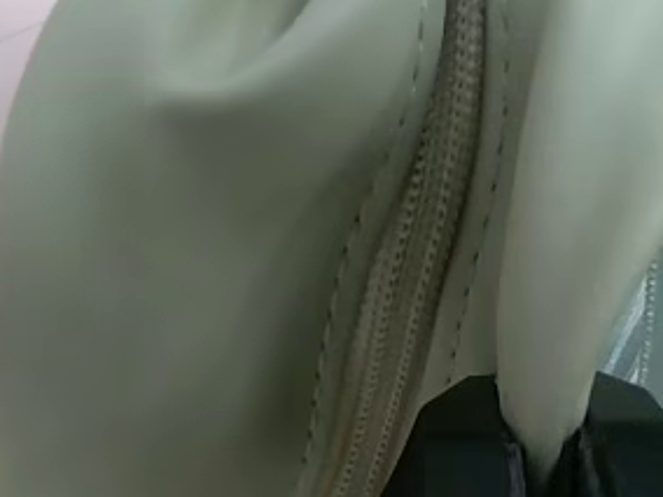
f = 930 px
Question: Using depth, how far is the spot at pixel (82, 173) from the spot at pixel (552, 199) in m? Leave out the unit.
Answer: 0.041

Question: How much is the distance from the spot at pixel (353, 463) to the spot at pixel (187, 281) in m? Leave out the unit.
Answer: 0.028

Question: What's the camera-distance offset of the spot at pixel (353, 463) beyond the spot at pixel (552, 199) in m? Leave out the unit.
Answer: 0.020

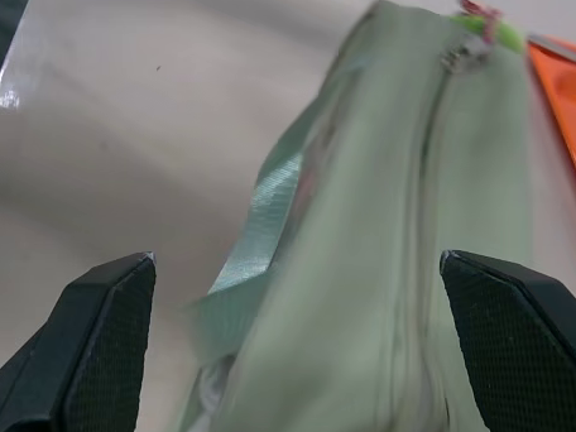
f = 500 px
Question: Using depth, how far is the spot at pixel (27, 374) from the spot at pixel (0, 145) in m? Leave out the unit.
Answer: 0.291

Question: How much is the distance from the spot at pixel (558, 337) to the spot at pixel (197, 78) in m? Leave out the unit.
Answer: 0.358

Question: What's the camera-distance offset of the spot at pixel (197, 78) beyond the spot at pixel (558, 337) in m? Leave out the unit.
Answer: 0.317

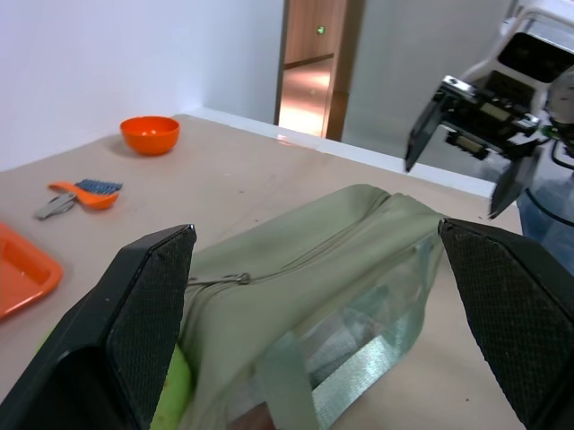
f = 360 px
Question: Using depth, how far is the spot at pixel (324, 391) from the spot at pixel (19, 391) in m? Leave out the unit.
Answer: 0.224

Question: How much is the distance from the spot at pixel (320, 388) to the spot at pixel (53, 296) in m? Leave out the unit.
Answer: 0.288

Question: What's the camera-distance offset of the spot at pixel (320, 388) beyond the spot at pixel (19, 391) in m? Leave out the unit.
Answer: 0.190

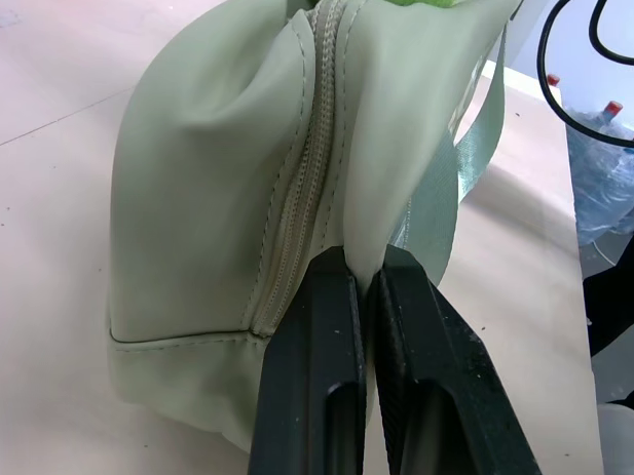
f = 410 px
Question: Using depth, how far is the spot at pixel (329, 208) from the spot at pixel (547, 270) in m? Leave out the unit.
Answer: 0.264

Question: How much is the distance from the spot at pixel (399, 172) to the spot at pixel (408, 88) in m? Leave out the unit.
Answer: 0.018

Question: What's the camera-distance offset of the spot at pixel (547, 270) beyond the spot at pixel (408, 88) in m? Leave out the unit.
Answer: 0.215

